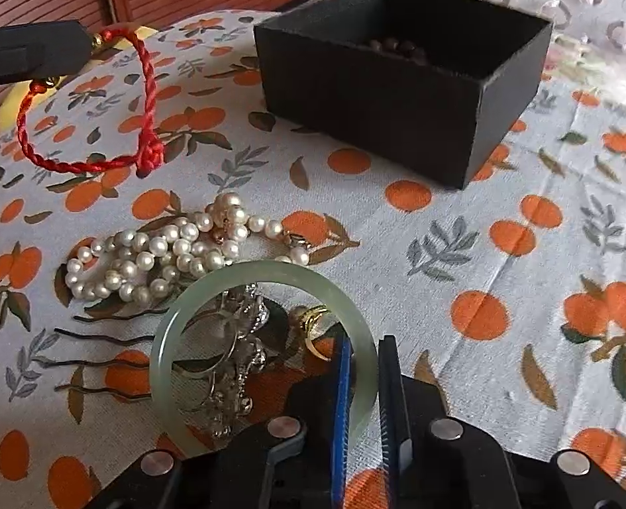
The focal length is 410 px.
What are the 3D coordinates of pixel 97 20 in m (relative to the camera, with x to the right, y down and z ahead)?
(-0.506, -0.514, 0.717)

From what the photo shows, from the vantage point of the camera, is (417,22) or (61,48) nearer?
(61,48)

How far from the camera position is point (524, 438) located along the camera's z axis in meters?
0.106

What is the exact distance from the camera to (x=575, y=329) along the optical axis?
126 millimetres

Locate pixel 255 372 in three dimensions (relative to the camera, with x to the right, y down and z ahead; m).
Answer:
(-0.020, 0.039, 0.132)

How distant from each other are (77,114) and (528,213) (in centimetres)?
32.4

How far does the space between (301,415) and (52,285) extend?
147mm

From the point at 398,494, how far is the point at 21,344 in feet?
0.552

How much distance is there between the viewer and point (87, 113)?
274mm

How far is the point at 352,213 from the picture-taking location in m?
0.174

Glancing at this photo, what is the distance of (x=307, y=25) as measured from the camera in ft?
0.703

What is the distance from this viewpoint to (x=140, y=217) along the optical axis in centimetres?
18.8

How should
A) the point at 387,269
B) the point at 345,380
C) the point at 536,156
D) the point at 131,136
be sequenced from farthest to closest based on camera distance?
the point at 131,136 → the point at 536,156 → the point at 387,269 → the point at 345,380

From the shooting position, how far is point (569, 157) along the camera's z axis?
188 millimetres

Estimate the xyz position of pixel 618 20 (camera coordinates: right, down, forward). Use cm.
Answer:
(136.3, -108.9, 124.7)

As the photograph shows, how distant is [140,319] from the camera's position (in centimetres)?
15.0

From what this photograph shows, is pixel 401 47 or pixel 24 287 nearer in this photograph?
pixel 24 287

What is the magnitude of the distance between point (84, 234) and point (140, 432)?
11.0 centimetres

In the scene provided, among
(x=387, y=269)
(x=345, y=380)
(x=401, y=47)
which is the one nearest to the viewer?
(x=345, y=380)

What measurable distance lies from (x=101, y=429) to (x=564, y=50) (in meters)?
1.269

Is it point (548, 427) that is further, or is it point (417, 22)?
point (417, 22)

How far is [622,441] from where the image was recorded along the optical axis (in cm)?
9.7

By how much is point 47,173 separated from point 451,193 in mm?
249
